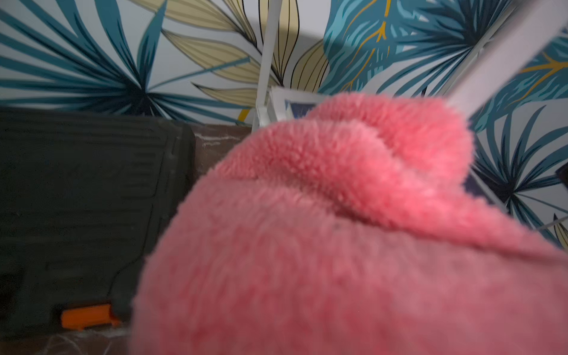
1. Find the distance between the spot at (91, 279) and the camera. Tell me briefly.
7.7 in, roughly.
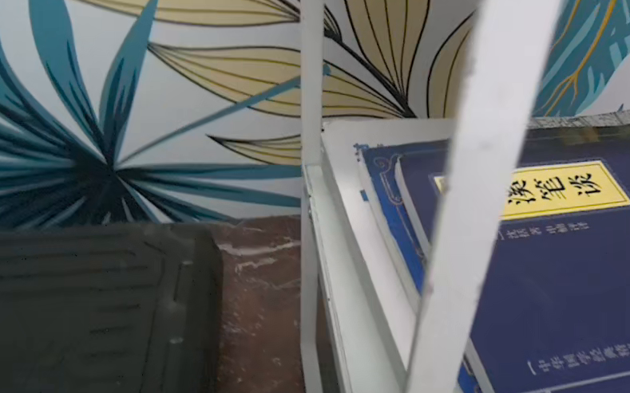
2. Find the distance between the spot at (270, 170) and the camera. Tell me briefly.
21.9 in, roughly.
